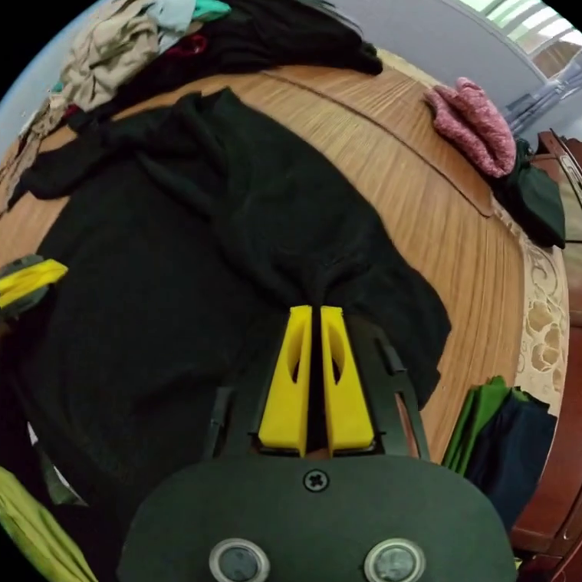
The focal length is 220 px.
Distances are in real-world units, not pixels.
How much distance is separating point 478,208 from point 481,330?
35.0 centimetres

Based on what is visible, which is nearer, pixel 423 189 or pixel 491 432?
pixel 491 432

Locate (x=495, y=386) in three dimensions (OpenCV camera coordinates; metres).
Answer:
(0.410, 0.182, 0.275)

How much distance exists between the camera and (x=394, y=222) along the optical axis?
0.36 meters

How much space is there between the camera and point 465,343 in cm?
32.3

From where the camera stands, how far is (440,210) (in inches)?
15.49

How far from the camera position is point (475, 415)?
10.01 inches

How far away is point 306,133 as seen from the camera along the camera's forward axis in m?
0.38

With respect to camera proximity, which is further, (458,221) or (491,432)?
(458,221)

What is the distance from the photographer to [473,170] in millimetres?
487

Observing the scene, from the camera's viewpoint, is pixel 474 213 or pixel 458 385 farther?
pixel 474 213

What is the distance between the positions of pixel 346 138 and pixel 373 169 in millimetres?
95

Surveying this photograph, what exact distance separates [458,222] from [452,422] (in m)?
0.44

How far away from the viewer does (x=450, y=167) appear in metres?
0.45

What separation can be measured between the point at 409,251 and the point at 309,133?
0.31 metres

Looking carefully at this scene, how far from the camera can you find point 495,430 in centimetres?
21.8

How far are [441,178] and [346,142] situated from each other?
26.4 centimetres

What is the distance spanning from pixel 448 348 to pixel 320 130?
506 millimetres

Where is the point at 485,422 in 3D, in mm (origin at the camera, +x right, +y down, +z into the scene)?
(361, 237, 244)

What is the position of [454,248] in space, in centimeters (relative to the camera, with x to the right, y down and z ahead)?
(34.6, -10.4, 37.5)

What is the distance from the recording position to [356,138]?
40.1 centimetres
